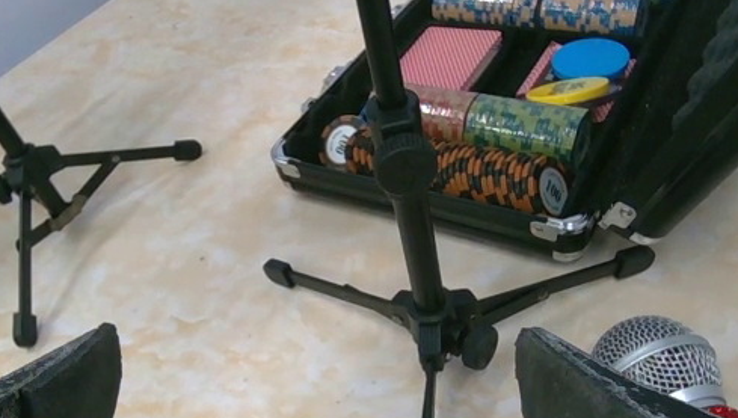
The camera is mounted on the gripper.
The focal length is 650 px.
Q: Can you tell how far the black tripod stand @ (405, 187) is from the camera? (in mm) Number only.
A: 227
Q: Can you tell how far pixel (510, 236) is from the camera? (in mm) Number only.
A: 364
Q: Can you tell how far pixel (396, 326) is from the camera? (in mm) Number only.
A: 356
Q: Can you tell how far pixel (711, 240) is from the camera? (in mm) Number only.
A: 358
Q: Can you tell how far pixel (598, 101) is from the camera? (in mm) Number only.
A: 406
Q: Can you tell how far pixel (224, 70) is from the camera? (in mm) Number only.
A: 610
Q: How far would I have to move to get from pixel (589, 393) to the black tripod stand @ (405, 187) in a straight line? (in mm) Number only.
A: 127
